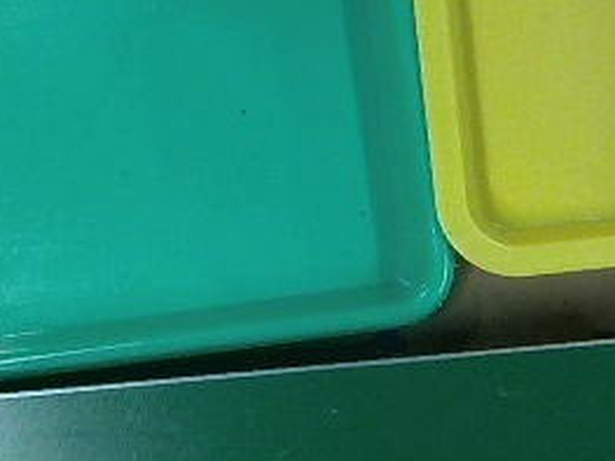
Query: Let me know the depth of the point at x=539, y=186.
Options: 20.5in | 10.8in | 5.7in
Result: 20.5in
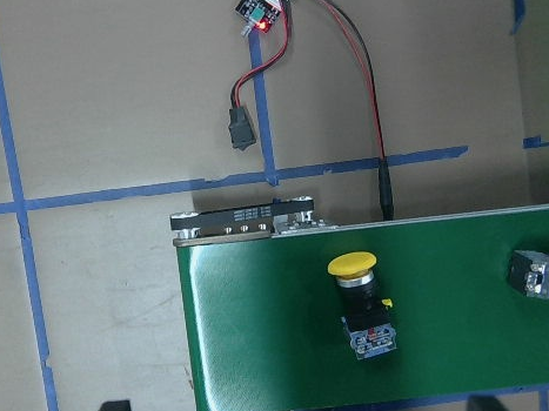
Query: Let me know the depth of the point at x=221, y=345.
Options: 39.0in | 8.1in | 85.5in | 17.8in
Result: 17.8in
